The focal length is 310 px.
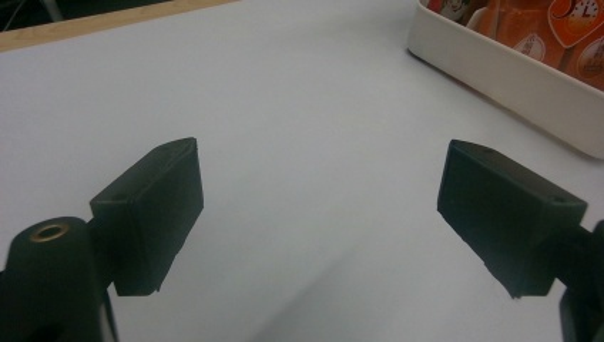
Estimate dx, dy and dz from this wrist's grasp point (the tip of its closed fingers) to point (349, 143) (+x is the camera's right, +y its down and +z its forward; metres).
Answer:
(0.031, -0.016, 0.124)

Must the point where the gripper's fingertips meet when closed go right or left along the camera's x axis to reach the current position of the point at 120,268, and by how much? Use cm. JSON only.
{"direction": "left", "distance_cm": 4.5}

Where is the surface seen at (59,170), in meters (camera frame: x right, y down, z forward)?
(-0.145, -0.001, 0.183)

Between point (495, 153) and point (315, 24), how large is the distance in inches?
12.46

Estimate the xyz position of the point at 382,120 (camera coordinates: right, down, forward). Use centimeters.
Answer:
(6.7, -4.2, 25.6)

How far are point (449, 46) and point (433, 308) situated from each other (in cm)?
24.2

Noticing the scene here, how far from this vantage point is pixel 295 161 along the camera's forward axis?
213 millimetres

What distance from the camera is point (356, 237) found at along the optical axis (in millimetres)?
181

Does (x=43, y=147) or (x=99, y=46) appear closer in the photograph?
(x=43, y=147)

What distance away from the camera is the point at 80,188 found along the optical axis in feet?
0.579

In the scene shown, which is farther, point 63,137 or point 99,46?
point 99,46

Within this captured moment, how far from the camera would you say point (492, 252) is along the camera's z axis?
0.261ft

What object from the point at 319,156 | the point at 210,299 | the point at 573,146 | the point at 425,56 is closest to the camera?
the point at 210,299

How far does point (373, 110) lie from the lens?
0.865 feet

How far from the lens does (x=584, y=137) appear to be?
9.65 inches

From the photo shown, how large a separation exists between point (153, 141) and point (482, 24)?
29.4cm

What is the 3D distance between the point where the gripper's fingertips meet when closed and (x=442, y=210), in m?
0.044

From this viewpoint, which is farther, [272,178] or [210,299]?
[272,178]

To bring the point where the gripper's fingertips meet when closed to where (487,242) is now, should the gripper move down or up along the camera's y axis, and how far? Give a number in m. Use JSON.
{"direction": "down", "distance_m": 0.023}

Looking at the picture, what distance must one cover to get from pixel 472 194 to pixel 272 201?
0.123 m

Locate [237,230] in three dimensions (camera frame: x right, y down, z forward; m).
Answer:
(-0.036, 0.033, 0.173)

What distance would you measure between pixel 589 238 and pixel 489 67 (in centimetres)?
25.8

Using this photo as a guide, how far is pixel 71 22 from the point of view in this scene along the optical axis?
324 millimetres

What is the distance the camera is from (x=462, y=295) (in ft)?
0.544

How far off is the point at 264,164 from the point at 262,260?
2.67 inches

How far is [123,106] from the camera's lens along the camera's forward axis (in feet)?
0.742

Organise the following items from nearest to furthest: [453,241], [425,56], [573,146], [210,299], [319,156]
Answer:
[210,299]
[453,241]
[319,156]
[573,146]
[425,56]
